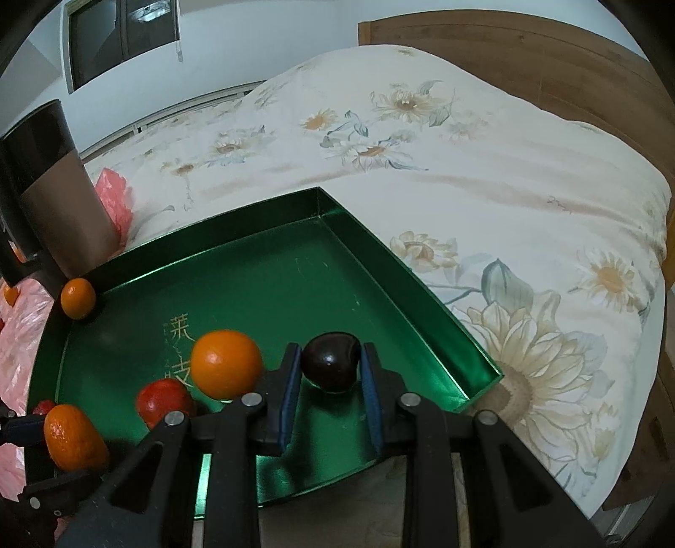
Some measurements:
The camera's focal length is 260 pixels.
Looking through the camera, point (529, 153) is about 10.4 inches away.
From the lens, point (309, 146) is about 15.3 inches away.
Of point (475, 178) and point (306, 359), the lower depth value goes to point (306, 359).
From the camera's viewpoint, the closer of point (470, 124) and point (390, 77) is point (470, 124).
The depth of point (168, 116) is 51.4 inches.
